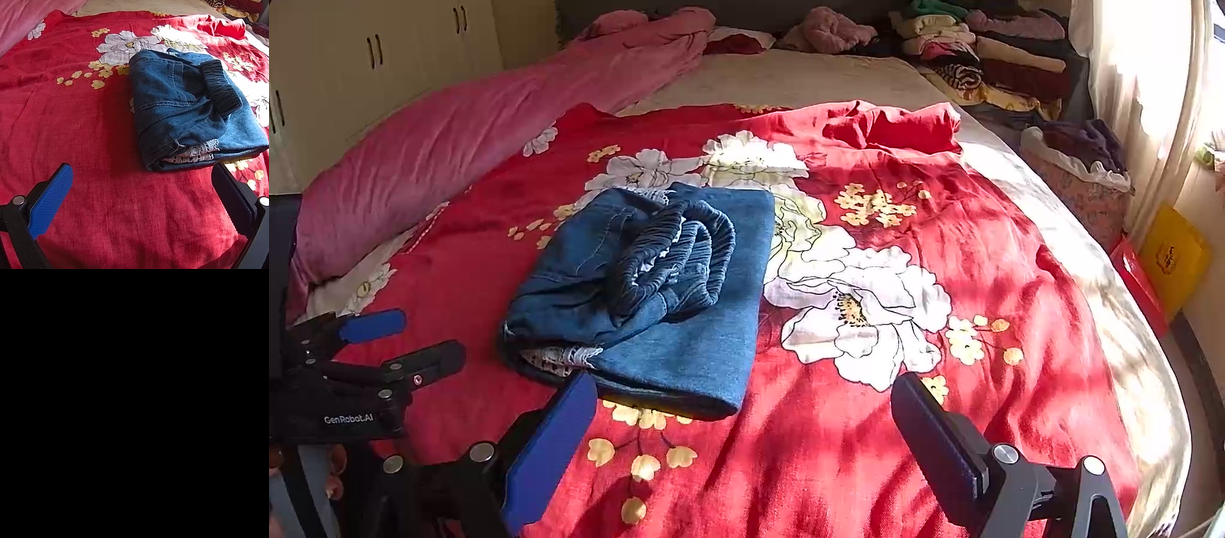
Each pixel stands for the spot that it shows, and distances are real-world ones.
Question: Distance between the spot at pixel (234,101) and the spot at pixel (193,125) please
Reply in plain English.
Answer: In the real scene, the spot at pixel (234,101) and the spot at pixel (193,125) are separated by 6.5 cm, point to point.

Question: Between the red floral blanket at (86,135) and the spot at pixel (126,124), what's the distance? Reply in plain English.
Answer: The estimated distance from the spot at pixel (126,124) to the red floral blanket at (86,135) is 5.5 cm.

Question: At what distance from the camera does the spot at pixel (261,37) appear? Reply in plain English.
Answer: The estimated depth of the spot at pixel (261,37) from the camera is 104.0 cm.

